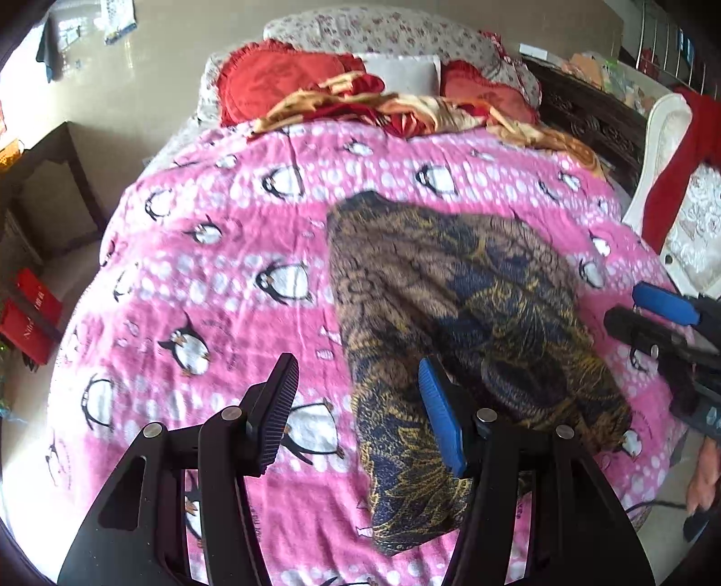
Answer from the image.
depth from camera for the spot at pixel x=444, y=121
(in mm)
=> 375
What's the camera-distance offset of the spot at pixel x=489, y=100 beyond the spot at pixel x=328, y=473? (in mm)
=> 539
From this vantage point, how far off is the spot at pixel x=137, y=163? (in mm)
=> 986
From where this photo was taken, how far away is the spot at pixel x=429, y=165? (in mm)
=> 308
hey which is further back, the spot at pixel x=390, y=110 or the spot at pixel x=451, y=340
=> spot at pixel x=390, y=110
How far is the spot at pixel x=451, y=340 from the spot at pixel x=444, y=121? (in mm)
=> 378
